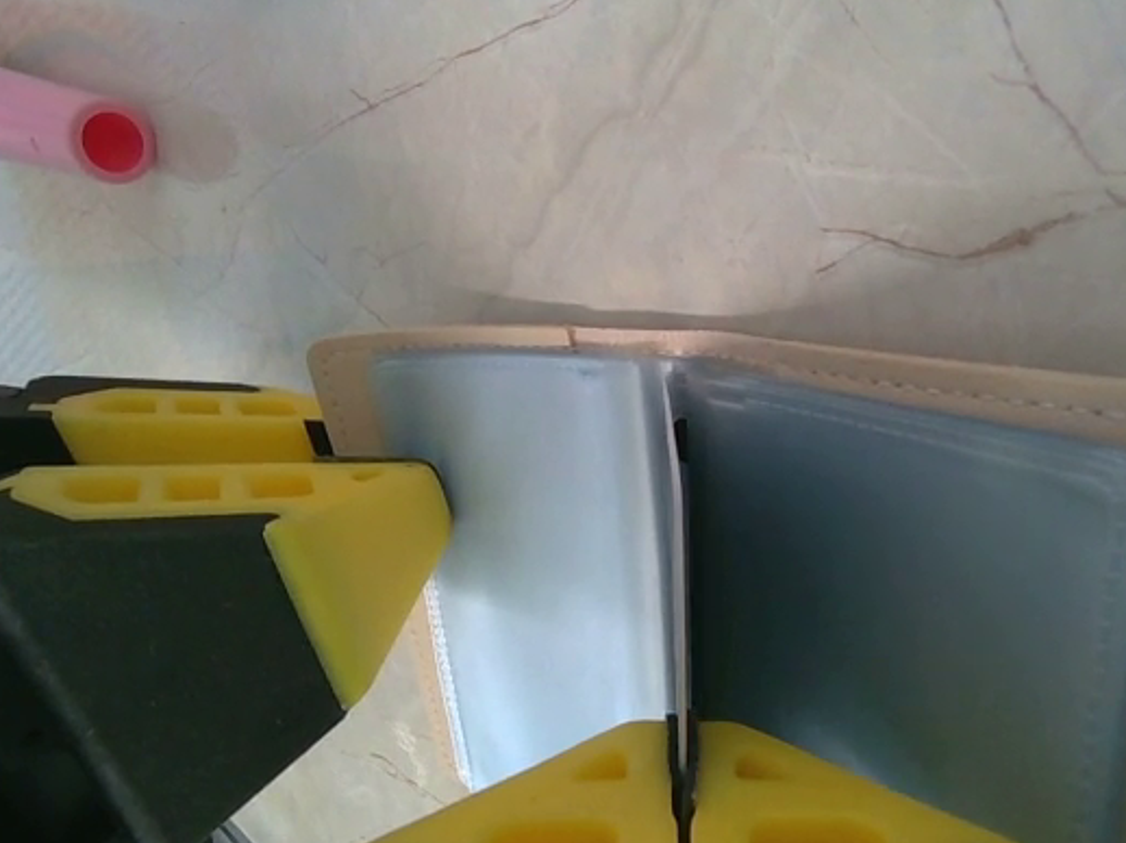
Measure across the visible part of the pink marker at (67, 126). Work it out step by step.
Real size ≈ 2.1 cm
Opposite edges: (59, 166), (76, 87)
Size in pixels = √((76 - 59)² + (166 - 87)²) = 81 px
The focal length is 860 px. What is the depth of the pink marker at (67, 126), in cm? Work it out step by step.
Depth = focal length × real size / size in pixels = 860 × 2.1 / 81 = 22.3 cm
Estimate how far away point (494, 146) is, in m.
0.142
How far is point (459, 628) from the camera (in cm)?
17.2
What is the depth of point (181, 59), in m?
0.212
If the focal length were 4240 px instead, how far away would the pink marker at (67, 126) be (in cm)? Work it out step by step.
Depth = focal length × real size / size in pixels = 4240 × 2.1 / 81 = 109.9 cm
